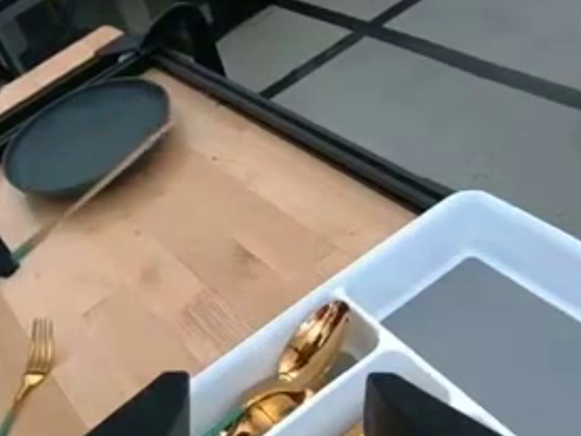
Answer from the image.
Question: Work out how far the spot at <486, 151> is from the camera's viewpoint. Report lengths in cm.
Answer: Depth: 186.1 centimetres.

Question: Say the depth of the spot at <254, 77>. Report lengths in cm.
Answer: Maybe 243.5 centimetres.

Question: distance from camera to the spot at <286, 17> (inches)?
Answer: Depth: 106.3 inches.

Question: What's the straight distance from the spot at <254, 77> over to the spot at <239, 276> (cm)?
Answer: Close to 196.0 centimetres.

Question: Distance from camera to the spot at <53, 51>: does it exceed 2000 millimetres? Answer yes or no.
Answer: Yes

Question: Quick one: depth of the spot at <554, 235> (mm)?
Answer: Depth: 447 millimetres.

